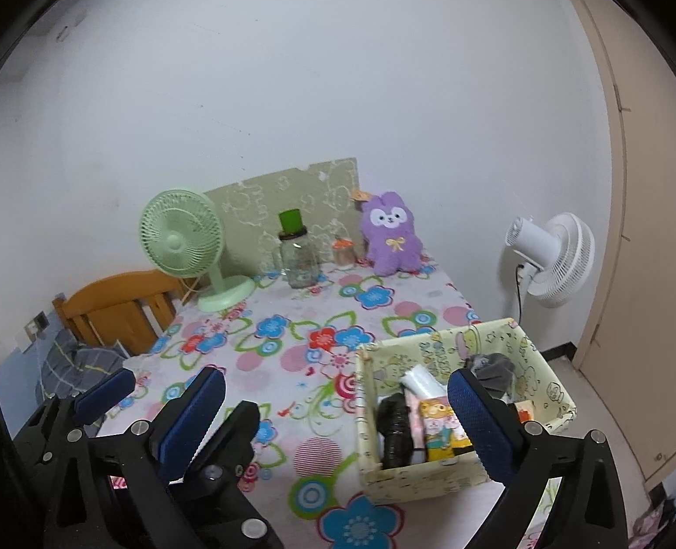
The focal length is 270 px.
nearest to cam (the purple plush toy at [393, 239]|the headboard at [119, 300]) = purple plush toy
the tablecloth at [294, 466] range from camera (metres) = 0.250
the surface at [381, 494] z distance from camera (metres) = 0.162
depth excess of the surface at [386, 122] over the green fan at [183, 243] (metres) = 0.116
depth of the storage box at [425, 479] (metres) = 0.150
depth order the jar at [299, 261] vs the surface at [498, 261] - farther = surface at [498, 261]
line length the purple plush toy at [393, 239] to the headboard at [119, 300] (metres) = 0.991
